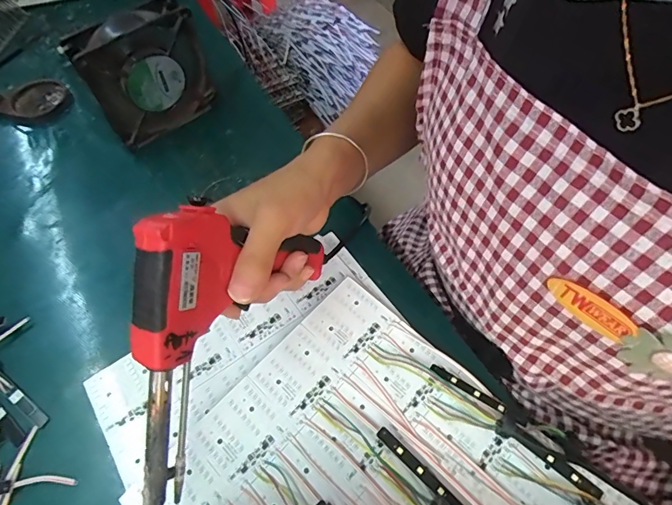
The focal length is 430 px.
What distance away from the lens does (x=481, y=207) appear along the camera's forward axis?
0.812 feet

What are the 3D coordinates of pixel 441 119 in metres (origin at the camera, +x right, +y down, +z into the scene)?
(0.064, -0.082, 0.268)

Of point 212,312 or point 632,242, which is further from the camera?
point 212,312

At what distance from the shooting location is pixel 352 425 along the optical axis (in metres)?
0.312

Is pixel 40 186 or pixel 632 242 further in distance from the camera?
pixel 40 186

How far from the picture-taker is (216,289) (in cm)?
25.8

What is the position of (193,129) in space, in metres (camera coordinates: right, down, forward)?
(-0.164, -0.140, 0.487)

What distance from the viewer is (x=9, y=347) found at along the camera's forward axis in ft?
1.177

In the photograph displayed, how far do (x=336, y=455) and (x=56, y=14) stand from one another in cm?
70.1

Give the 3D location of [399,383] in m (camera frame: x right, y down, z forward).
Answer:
(0.047, 0.097, 0.326)

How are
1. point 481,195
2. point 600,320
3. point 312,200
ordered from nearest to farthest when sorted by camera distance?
point 600,320 → point 481,195 → point 312,200

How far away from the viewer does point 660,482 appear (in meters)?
0.349

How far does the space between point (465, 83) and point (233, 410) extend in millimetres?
267

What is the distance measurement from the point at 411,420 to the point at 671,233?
0.202 m

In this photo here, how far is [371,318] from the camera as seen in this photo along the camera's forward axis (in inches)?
13.86

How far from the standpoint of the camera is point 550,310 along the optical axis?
23.1 cm

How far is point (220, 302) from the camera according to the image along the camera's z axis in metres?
0.263

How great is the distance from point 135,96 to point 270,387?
315 mm

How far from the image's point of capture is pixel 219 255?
257 mm

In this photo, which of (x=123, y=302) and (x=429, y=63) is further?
(x=123, y=302)

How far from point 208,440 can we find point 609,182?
0.949 ft

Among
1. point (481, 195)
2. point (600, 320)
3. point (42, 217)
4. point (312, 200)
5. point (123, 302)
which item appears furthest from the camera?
point (42, 217)

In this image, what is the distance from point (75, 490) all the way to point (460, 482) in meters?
0.267
